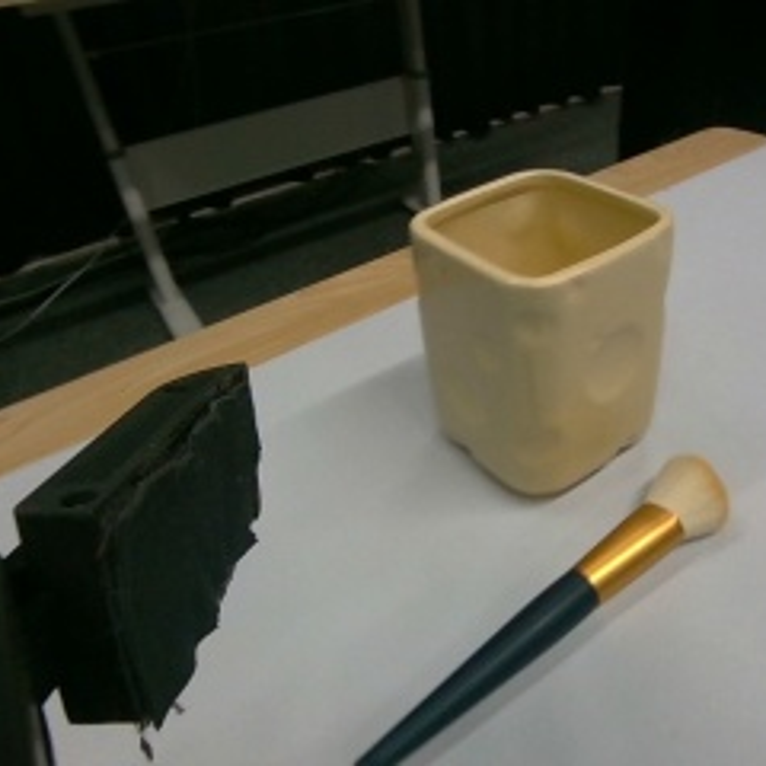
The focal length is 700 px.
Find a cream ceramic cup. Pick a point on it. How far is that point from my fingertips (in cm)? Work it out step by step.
Where the fingertips would meet: pixel (522, 430), depth ≈ 11.4 cm
Cream ceramic cup: pixel (540, 250), depth ≈ 32.3 cm
Ahead = object depth - fingertip depth = 32.3 - 11.4 = 20.9 cm
Right of the fingertips ≈ 2.7 cm
Down from the fingertips ≈ -7.0 cm
Distance = √(ahead² + right² + down²) = √(20.9² + 2.7² + (-7.0)²) = 22.2 cm
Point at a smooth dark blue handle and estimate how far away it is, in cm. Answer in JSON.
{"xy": [553, 614], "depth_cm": 24.2}
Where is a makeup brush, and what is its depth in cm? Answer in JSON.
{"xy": [681, 515], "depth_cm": 26.8}
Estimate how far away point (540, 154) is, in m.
2.311
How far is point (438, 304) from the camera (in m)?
0.279
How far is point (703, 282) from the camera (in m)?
0.435
